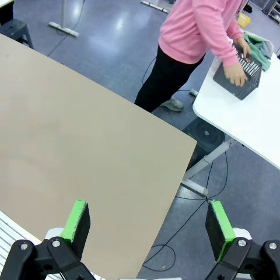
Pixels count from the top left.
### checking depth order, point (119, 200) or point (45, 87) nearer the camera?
point (119, 200)

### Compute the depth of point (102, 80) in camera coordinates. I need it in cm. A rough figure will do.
199

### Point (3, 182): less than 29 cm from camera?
Nope

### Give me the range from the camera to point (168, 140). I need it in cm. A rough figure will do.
79

